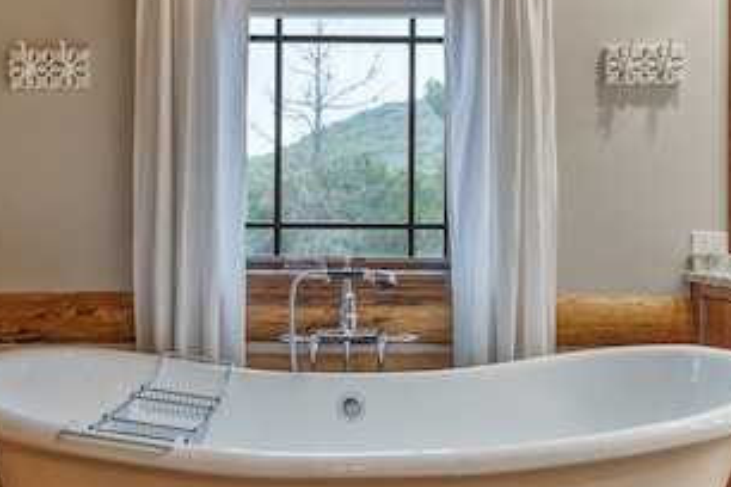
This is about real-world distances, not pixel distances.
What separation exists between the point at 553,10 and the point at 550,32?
0.13 metres

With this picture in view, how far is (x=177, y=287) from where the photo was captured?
6.78 feet

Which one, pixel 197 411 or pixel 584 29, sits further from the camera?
pixel 584 29

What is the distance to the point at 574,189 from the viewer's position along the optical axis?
2293 mm

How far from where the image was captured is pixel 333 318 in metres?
2.25

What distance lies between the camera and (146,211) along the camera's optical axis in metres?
2.07

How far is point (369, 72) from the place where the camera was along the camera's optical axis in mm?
2435

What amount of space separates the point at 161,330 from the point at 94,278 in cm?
33

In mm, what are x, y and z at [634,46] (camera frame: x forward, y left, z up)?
(2252, -850, 632)

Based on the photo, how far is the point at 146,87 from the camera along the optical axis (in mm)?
2049

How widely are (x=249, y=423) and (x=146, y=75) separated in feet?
3.48

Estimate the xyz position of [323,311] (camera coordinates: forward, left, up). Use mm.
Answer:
(2250, 139, -213)

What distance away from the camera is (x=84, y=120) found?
218cm

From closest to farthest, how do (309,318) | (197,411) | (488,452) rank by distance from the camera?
(488,452)
(197,411)
(309,318)

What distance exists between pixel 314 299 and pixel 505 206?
0.66 metres

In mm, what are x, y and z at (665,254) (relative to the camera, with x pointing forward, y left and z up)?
(2320, -957, -29)

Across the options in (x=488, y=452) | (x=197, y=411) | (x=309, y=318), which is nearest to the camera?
(x=488, y=452)

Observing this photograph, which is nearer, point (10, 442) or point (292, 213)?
point (10, 442)

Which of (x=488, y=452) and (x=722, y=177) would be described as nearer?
(x=488, y=452)

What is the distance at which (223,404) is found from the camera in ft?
6.38

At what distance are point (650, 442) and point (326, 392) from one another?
0.92m

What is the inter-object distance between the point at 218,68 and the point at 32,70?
63 centimetres

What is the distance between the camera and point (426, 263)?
235 cm
